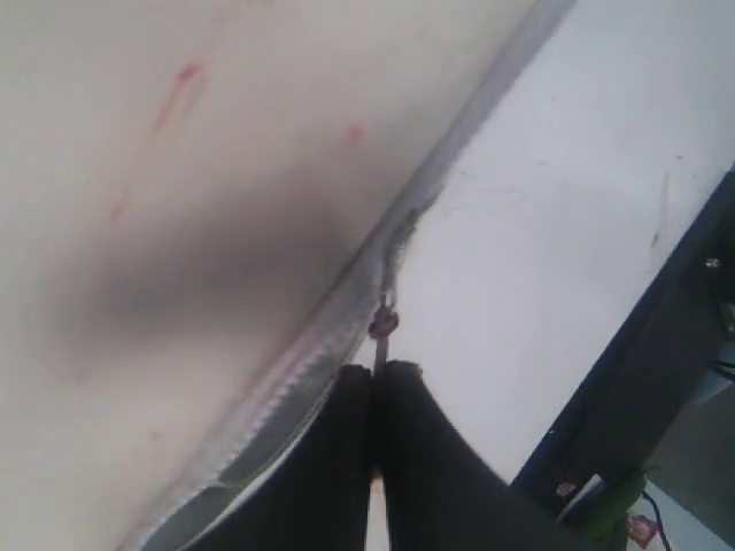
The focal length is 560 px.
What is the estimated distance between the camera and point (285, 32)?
0.673ft

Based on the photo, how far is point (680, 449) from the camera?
498mm

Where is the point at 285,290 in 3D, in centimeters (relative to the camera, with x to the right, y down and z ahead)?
(-3.2, 1.6, 22.4)

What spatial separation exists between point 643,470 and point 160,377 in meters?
0.45

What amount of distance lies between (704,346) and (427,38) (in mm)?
362

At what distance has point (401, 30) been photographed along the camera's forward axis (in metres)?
0.23

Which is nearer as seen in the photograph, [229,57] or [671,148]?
[229,57]

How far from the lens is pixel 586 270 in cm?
33.2

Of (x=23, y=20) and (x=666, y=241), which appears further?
(x=666, y=241)

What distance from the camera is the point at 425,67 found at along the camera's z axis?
9.37 inches

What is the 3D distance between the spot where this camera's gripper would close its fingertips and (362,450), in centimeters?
3.5

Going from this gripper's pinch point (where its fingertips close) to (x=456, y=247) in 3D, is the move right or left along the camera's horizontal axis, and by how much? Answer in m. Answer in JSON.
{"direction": "right", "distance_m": 0.042}

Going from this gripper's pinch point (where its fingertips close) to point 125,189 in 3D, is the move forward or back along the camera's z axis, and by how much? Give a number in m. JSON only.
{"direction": "forward", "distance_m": 0.065}

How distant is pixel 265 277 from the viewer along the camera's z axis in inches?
8.60

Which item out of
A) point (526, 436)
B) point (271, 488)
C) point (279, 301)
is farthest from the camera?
point (526, 436)

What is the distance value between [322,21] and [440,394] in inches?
7.10

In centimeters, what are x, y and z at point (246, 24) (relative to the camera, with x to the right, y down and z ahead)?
(-4.2, -7.8, 19.7)

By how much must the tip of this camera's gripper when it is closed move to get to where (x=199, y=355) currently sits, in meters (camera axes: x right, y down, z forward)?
(-0.063, 0.007, 0.089)

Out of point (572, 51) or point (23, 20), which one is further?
point (572, 51)

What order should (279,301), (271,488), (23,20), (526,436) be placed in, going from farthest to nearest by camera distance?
(526,436) → (279,301) → (23,20) → (271,488)

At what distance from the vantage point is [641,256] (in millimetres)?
361

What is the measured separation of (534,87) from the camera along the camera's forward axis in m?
0.28

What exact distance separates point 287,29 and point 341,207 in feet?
0.23

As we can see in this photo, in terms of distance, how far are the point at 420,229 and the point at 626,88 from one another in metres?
0.15

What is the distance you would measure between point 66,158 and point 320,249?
0.10 meters

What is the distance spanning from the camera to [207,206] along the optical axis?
201 mm

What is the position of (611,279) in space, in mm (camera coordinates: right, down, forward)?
(150, 18, 348)
